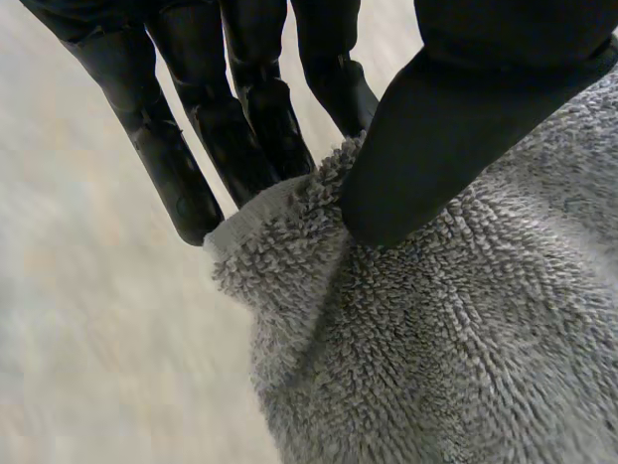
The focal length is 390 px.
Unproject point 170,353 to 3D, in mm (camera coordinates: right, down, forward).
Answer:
(-192, 169, 540)

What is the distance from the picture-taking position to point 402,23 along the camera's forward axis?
636 mm

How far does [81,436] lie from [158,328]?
16.7 cm

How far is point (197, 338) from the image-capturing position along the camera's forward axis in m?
0.548

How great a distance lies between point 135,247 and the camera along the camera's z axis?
541 mm

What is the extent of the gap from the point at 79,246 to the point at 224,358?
24.9 centimetres

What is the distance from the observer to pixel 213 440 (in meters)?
0.541

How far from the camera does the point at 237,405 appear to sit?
551 millimetres

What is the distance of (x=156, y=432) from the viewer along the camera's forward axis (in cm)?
52.8

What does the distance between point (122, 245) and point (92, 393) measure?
20.1 cm

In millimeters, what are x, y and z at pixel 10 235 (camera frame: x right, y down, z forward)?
(-394, 5, 512)

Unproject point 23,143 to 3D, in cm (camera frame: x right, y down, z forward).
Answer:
(-38.4, -11.9, 52.2)

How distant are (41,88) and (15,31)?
0.084 m

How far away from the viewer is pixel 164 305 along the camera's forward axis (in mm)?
543

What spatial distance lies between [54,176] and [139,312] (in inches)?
8.59

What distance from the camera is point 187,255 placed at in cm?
55.4

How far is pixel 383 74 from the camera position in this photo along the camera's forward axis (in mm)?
624

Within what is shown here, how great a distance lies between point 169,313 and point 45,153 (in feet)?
0.901
